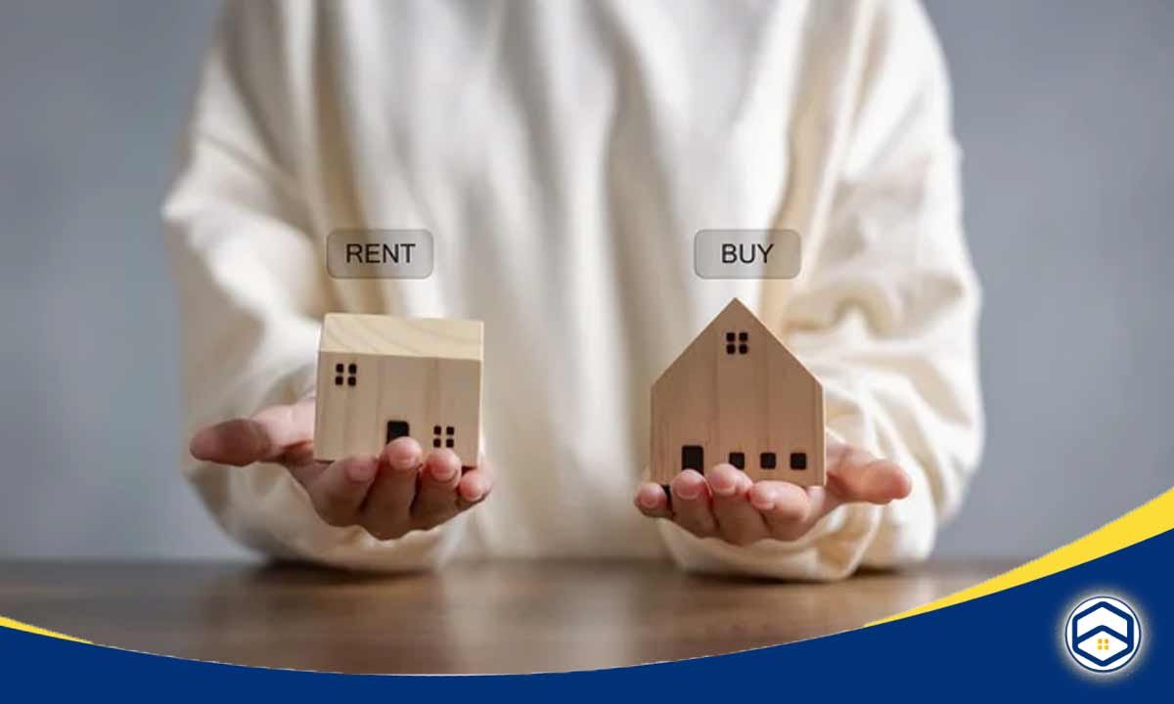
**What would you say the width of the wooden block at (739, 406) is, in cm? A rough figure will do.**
It measures about 7 cm.

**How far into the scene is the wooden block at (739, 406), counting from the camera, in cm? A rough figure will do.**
Close to 80 cm.

